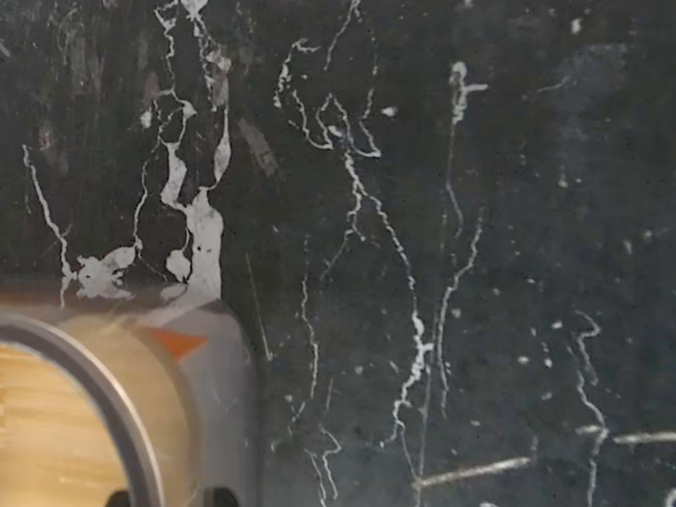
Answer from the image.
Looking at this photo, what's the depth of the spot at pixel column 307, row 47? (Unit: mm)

~185 millimetres

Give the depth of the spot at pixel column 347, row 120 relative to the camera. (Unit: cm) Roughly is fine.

~19 centimetres

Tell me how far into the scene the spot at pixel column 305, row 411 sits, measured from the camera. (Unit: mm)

~187 millimetres

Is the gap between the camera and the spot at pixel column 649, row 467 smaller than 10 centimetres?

No

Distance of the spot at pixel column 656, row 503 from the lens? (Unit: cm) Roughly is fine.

~19 centimetres

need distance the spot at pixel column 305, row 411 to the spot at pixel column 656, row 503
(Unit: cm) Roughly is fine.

~9 centimetres

